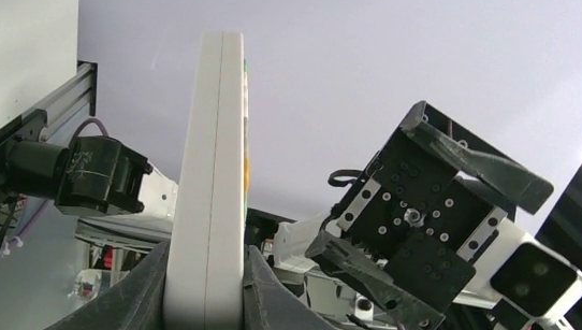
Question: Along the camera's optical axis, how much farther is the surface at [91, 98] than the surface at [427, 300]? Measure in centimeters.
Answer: 43.8 cm

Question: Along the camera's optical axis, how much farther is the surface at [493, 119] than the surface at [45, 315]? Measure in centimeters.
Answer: 19.4 cm

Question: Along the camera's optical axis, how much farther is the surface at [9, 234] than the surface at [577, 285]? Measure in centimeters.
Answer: 18.6 cm

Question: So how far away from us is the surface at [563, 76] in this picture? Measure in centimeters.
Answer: 87.2 cm

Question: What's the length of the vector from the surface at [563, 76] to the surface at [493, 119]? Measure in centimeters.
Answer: 12.4 cm

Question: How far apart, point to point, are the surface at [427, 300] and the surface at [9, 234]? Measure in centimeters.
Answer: 46.2 cm

